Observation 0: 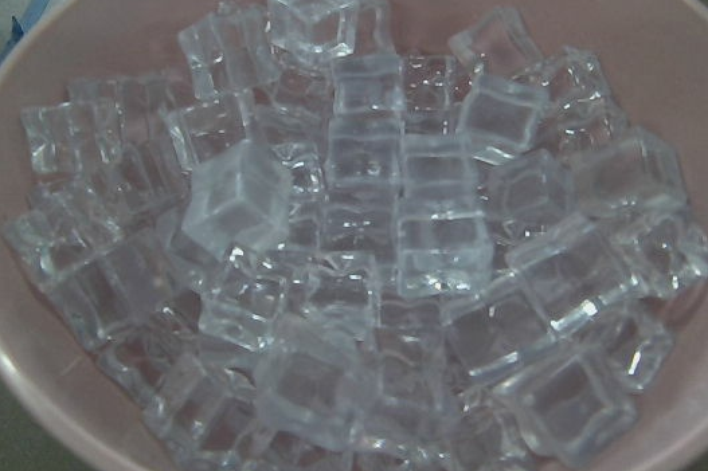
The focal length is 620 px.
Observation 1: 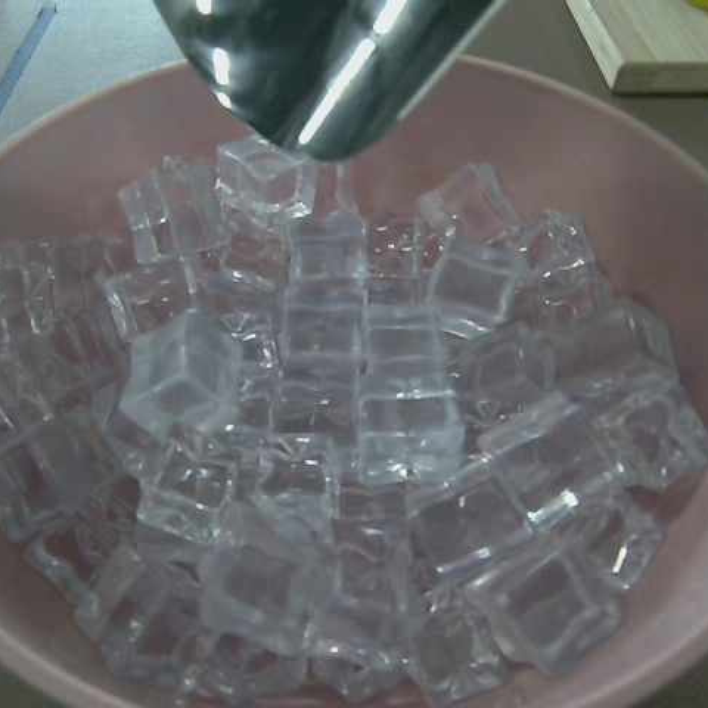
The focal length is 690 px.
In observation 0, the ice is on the right.
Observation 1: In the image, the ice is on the left.
